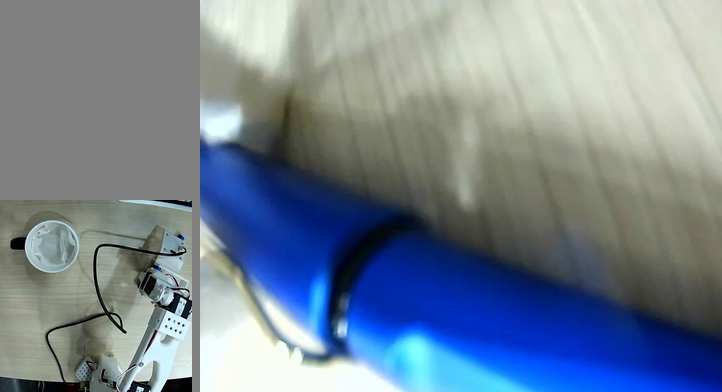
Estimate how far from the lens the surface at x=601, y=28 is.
2.2 centimetres
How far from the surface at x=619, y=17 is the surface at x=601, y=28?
0.1 centimetres
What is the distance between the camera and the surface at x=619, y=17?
2.1 centimetres
